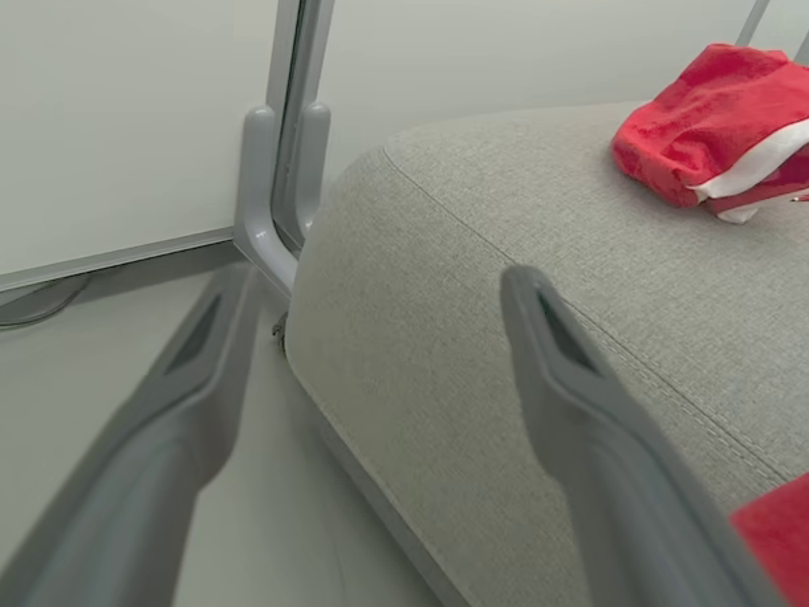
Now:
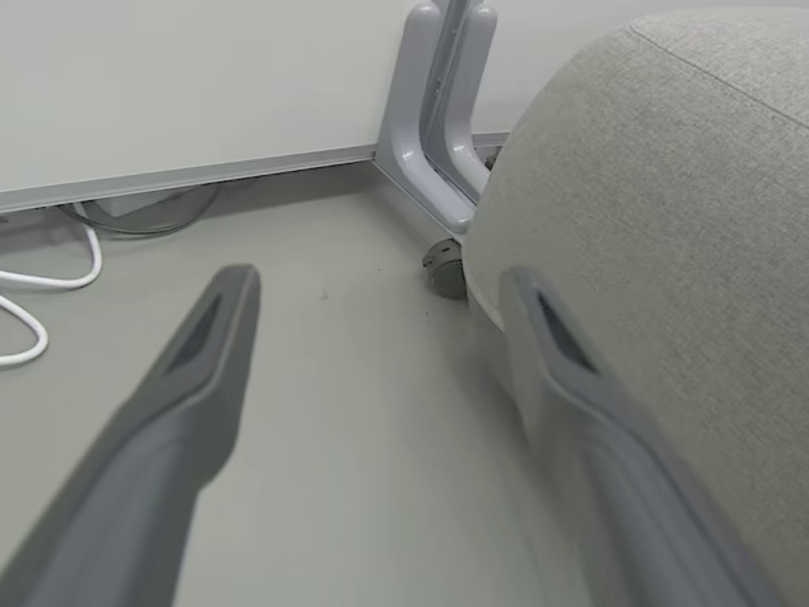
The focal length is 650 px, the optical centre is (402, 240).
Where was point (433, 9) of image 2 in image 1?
[268, 111]
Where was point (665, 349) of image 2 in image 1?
[403, 408]
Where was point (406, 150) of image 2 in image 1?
[259, 230]
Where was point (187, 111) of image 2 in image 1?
[44, 217]
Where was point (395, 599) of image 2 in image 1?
out of view
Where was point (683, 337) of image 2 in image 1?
[412, 398]
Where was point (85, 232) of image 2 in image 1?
out of view
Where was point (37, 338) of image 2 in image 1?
out of view
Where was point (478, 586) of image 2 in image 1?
out of view
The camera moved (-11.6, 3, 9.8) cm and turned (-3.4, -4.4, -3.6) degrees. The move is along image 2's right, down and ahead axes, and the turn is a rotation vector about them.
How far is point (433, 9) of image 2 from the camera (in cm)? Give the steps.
Match in image 1: (268, 111)
Lens distortion: small
Corrected for the turn = (268, 111) rotated by (3.4, 4.4, 3.6) degrees = (327, 66)
Shift in x = 327 - 433 = -106 px
Pixels from centre = 327 - 402 = -75 px
Depth = (focal length * move right - pixels from centre * move ahead) / shift = (650 * (-11.6) - (-75) * 9.8) / (-106) = (-7540 - (-735)) / (-106) = -6805 / (-106) = 64.2 cm
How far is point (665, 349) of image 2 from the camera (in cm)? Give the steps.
Match in image 1: (403, 408)
Lens distortion: small
Corrected for the turn = (403, 408) rotated by (3.4, 4.4, 3.6) degrees = (443, 369)
Shift in x = 443 - 665 = -222 px
Pixels from centre = 443 - 402 = 41 px
Depth = (focal length * move right - pixels from centre * move ahead) / shift = (650 * (-11.6) - 41 * 9.8) / (-222) = (-7540 - 401.8) / (-222) = -7941.8 / (-222) = 35.8 cm
